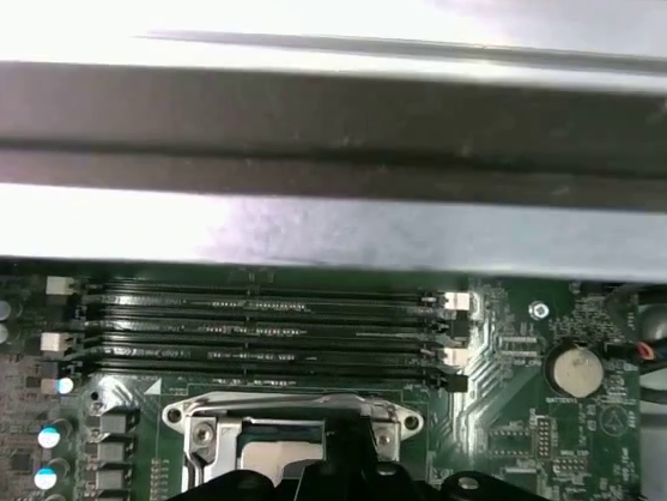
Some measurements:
Can you tell how much farther the camera is from the spot at [559, 7] than from the socket at pixel [211, 423]? Answer in centimeters. Format: JSON
Answer:
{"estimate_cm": 4.9}
Which is nearer in depth, the spot at [224, 414] or the spot at [623, 4]? Format: JSON
Answer:
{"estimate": "spot at [224, 414]"}
Would the spot at [423, 79] be farther from the viewpoint than the spot at [620, 470]? Format: JSON
Answer:
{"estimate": false}
Judge whether the spot at [71, 453] lies more than 40 cm away from the camera. Format: JSON
Answer:
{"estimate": false}
How far away does the spot at [424, 360] sit from the point where this was shot? Answer in centimeters. Format: JSON
Answer:
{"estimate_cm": 18.9}
